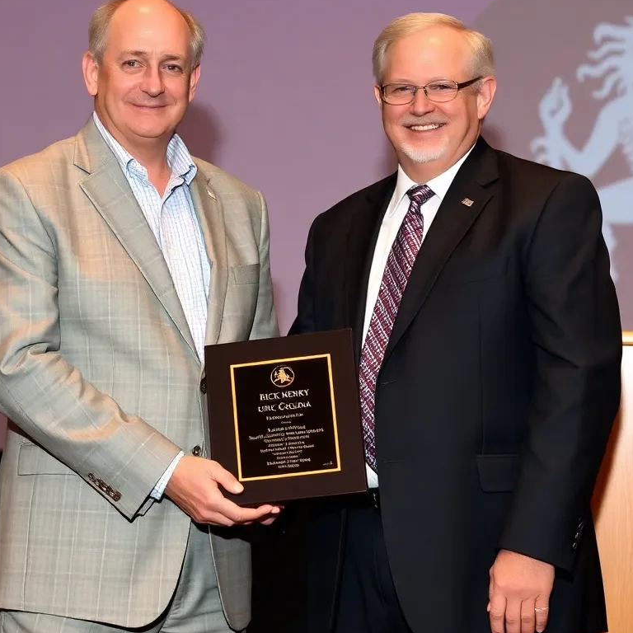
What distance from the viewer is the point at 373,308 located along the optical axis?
2.35 metres

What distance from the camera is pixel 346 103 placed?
13.1 feet

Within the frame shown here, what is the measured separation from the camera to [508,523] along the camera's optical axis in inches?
83.2

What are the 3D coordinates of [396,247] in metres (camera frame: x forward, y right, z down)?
(2.37, 0.18, -0.15)

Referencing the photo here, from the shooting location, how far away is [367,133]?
3992 mm

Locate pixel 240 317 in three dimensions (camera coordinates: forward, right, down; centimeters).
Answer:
(238, -17, 0)

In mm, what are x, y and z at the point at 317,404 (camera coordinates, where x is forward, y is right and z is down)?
(2167, 2, 178)

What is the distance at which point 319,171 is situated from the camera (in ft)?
13.2

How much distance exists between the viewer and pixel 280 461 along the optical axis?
2161mm

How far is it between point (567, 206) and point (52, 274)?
108cm

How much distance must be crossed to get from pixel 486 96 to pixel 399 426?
2.71 feet

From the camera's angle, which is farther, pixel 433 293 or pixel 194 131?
pixel 194 131

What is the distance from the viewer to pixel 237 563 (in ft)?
7.79

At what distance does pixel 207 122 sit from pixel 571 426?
2.33 meters

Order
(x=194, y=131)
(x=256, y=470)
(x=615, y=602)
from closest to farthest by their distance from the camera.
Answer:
(x=256, y=470) → (x=615, y=602) → (x=194, y=131)

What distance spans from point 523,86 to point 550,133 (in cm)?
20

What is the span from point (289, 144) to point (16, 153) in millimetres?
1057

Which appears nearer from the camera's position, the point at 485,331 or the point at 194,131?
the point at 485,331

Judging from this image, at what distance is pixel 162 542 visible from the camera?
7.37 ft

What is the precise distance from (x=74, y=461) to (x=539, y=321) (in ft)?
3.23

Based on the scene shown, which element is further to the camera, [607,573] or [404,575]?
[607,573]

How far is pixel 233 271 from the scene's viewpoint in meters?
2.42

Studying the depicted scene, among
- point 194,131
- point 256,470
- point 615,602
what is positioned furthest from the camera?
point 194,131
